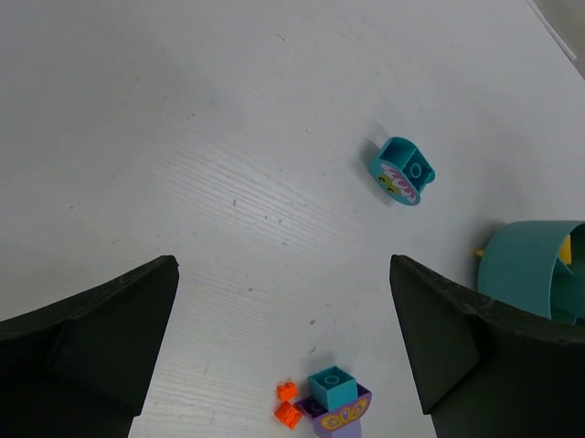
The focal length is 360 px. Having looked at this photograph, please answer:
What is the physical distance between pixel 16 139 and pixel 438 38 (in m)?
0.407

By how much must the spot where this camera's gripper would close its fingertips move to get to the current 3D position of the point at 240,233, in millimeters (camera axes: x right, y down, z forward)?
(-38, -9, 143)

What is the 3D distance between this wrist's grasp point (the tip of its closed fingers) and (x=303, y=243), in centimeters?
17.1

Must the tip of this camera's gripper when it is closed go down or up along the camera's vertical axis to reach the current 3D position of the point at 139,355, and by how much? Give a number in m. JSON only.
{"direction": "down", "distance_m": 0.027}

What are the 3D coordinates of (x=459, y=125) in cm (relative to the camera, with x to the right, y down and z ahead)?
(19.3, -11.6, 41.7)

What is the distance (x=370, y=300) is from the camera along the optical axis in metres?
0.360

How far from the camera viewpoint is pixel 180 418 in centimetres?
27.3

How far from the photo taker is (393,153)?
13.18 inches

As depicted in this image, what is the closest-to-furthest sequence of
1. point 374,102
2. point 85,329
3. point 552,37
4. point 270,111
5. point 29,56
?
point 85,329, point 29,56, point 270,111, point 374,102, point 552,37

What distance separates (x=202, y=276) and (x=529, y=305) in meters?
0.323

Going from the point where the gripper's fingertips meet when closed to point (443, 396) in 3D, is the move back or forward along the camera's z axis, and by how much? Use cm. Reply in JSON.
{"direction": "back", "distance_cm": 5.3}

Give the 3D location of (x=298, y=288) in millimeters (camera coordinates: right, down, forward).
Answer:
(3, 58, 320)

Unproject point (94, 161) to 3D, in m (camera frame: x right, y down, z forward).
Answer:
(-0.136, -0.042, 0.240)

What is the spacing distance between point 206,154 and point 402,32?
251 millimetres

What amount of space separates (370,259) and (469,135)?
206 millimetres

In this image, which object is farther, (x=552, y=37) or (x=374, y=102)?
(x=552, y=37)

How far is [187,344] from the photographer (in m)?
0.274

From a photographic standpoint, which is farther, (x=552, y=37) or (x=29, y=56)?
(x=552, y=37)

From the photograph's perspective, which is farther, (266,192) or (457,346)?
(266,192)

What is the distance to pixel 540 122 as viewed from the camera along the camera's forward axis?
0.501 metres

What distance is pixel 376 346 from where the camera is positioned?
366 mm

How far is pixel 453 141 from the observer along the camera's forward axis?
1.355 feet

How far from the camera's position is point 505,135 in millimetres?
461

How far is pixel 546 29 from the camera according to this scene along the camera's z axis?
1.648 feet

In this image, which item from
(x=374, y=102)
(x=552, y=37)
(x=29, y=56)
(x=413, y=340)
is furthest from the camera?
(x=552, y=37)

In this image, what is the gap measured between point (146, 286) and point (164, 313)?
0.020 m

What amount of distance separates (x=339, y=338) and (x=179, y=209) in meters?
0.192
